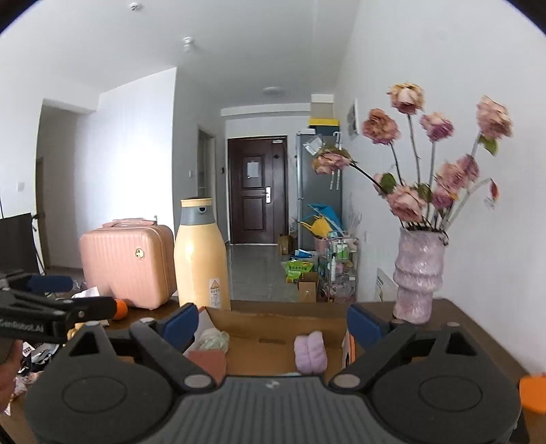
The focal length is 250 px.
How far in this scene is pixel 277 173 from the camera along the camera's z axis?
15.633 ft

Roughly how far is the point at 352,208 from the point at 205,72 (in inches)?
100.27

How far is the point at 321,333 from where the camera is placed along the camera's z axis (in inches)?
18.25

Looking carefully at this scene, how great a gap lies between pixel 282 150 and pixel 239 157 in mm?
852

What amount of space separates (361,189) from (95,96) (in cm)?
371.1

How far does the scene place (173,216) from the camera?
110.40 inches

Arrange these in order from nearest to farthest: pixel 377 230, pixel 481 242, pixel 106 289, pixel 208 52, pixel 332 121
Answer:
pixel 481 242 < pixel 106 289 < pixel 377 230 < pixel 208 52 < pixel 332 121

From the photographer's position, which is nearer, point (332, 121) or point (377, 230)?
point (377, 230)

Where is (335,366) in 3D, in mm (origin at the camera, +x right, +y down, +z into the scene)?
(116, 229, 439)

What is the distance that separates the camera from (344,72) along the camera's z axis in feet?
7.237

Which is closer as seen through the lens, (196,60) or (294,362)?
(294,362)

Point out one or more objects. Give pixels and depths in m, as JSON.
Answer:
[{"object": "yarn ball", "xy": [213, 340], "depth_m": 0.462}]

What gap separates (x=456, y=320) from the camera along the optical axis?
1.791 feet

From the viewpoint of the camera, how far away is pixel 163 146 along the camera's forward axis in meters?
2.614

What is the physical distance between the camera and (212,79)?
2.898m

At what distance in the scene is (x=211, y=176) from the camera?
417.6 centimetres

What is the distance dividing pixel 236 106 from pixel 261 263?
2918 mm

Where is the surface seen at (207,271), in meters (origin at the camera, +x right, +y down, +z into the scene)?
(-0.163, 0.061, 0.599)
